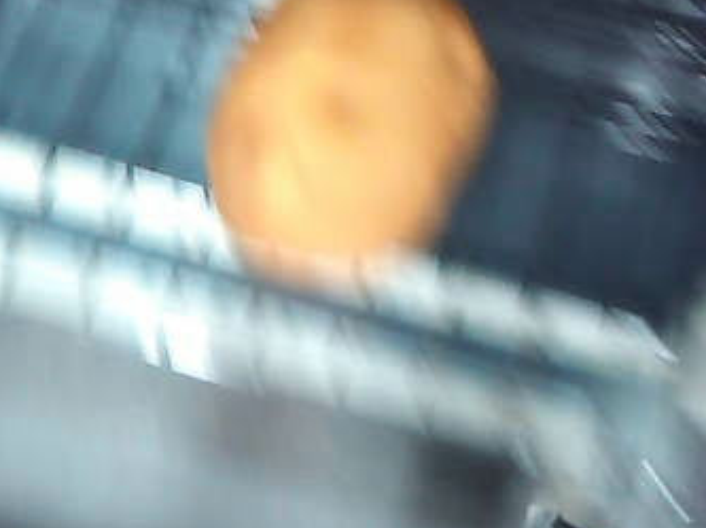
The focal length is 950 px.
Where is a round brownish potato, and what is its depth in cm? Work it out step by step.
Location: (350, 117)
Edge pixels: (233, 69), (463, 174)
Size in pixels = √((463 − 233)² + (174 − 69)²) = 253 px
Physical size ≈ 5.9 cm
Distance from the camera = focal length × physical size ÷ size in pixels = 950 × 5.9 ÷ 253 = 22.2 cm
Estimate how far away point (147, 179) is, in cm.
29.2
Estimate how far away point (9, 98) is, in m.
0.315
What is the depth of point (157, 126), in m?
0.314
